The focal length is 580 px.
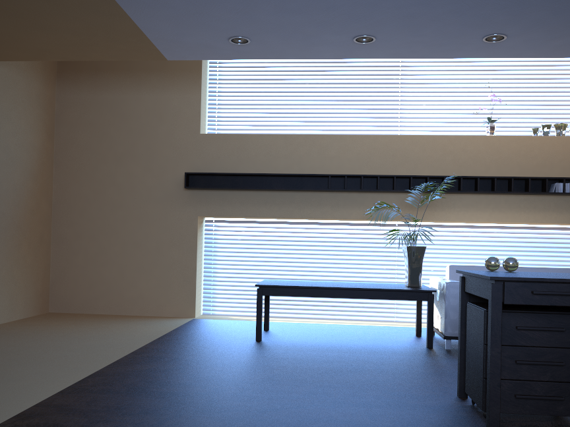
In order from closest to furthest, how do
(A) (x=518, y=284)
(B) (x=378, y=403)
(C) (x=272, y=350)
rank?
1. (A) (x=518, y=284)
2. (B) (x=378, y=403)
3. (C) (x=272, y=350)

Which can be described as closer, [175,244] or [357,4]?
[357,4]

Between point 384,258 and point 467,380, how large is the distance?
14.0 feet

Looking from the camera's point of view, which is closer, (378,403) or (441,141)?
(378,403)

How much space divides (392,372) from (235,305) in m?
3.80

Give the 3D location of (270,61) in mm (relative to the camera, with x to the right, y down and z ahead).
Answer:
(-214, -2164, 8419)

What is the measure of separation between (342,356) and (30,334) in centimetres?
337

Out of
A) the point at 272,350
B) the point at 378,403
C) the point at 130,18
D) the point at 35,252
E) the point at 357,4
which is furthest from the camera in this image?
the point at 35,252

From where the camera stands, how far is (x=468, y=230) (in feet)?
26.6

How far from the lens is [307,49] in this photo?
19.7ft

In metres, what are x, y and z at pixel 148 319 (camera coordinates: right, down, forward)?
(-1.82, 1.40, 7.67)

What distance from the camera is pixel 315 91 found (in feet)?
27.4

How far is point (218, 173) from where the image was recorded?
782 centimetres

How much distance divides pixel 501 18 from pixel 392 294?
2815mm

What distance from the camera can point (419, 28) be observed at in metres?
5.37

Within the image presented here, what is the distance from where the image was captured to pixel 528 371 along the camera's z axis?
349cm

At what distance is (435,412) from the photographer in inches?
145

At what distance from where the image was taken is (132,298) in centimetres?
802

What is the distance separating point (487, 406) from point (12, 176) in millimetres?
6109

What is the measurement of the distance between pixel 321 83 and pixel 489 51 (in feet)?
9.29

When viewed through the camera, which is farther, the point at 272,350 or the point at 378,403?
the point at 272,350

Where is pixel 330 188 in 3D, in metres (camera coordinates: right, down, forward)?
(0.59, -0.32, 7.70)

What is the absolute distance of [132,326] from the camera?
22.9ft
